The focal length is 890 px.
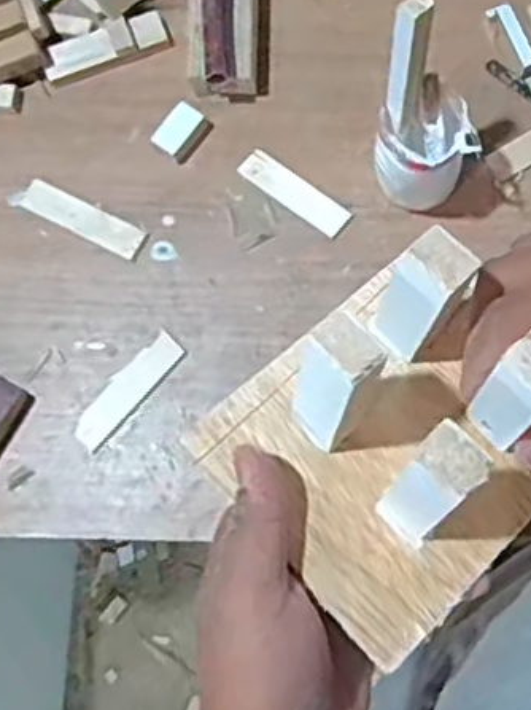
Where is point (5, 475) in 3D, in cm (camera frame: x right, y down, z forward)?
(-17.3, 7.8, 64.7)

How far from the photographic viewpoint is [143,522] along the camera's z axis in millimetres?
635

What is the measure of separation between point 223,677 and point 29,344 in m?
0.389

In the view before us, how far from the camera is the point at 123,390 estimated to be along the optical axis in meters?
0.645

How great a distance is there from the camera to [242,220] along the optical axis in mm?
660

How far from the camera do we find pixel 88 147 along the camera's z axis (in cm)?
68.4

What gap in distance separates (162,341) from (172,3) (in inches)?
10.51

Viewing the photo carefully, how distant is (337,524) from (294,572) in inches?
0.93

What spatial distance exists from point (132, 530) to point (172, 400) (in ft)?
0.296

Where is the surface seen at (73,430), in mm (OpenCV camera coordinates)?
(-128, 49, 644)

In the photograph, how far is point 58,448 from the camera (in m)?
0.645

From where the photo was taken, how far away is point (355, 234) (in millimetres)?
647

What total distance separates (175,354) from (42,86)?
9.27 inches

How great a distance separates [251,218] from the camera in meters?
0.659

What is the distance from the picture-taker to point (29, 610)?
133.6 cm

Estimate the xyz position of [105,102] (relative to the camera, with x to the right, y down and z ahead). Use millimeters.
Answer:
(-120, -193, 686)

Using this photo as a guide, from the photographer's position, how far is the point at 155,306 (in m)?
0.656
